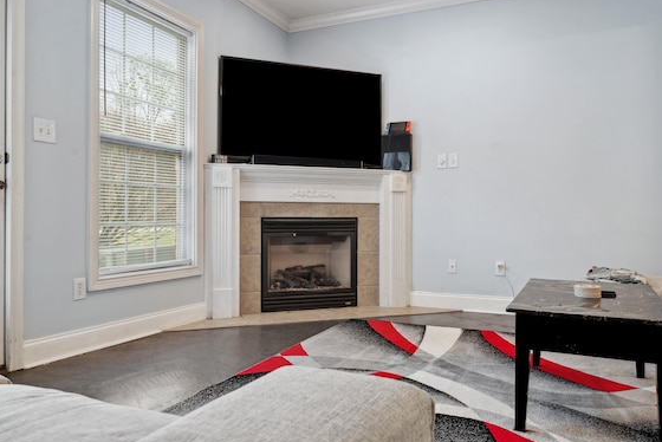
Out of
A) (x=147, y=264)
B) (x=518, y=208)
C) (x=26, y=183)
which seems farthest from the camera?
(x=518, y=208)

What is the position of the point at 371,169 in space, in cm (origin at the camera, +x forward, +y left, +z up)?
(414, -36, 46)

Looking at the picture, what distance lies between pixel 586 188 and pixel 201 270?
10.0ft

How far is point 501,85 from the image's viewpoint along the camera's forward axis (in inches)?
152

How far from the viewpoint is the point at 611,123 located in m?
3.53

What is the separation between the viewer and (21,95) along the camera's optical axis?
2.41 m

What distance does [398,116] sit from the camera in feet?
13.9

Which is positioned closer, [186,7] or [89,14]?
[89,14]

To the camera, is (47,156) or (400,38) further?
(400,38)

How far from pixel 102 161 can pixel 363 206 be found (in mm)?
2137

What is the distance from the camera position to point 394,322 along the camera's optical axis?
3511 millimetres

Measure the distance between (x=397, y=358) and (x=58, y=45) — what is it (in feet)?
8.39

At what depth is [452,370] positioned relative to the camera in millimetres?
2380

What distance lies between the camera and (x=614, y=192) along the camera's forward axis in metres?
3.51

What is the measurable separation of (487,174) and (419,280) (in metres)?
1.09

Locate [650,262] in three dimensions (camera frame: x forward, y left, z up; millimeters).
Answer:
(3399, -2358, -310)

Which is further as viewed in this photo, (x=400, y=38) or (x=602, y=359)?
(x=400, y=38)

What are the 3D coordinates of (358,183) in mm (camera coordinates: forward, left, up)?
(4143, -249, 330)

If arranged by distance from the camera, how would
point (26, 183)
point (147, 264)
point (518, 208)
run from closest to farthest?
point (26, 183)
point (147, 264)
point (518, 208)

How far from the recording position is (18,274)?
2.39 m

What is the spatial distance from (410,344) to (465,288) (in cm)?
127

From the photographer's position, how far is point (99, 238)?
288 centimetres

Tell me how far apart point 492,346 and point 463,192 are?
61.4 inches
